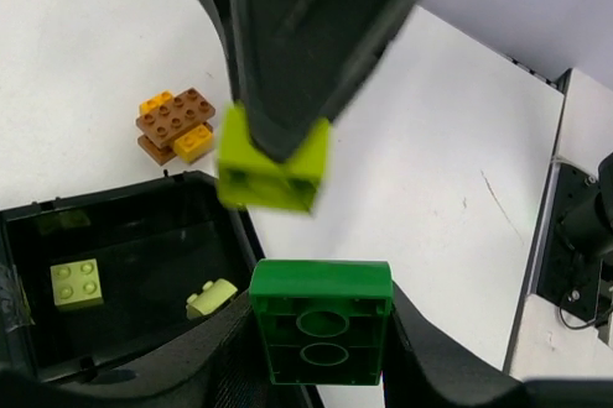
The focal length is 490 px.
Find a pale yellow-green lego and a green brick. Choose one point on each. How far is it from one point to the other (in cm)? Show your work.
Pale yellow-green lego: at (253, 181), depth ≈ 14.6 cm
Green brick: at (321, 310), depth ≈ 11.4 cm
Gap in the image plane ≈ 4.0 cm
Depth gap = 14.6 − 11.4 = 3.2 cm
Distance = √(gap in the image plane² + depth gap²) = √(4.0² + 3.2²) = 5.1 cm
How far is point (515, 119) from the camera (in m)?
0.636
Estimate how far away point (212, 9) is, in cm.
18.8
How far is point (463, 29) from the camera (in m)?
0.712
